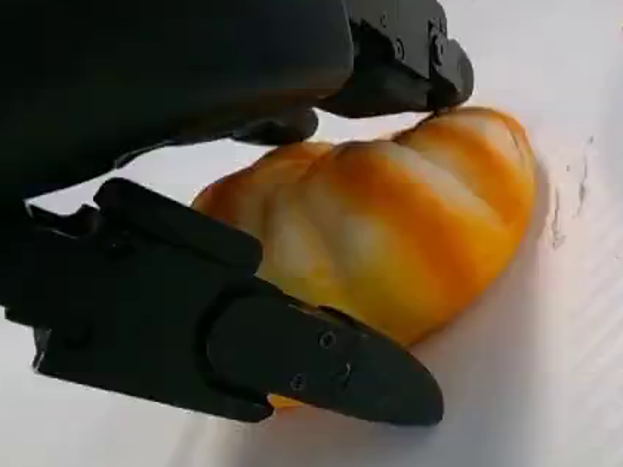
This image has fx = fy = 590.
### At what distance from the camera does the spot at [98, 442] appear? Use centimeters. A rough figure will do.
Approx. 20 centimeters.

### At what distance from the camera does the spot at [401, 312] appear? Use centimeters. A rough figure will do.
Approx. 13 centimeters.

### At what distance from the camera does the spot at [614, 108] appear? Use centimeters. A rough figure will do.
Approx. 16 centimeters.

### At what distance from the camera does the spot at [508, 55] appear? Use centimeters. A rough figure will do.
Approx. 22 centimeters.

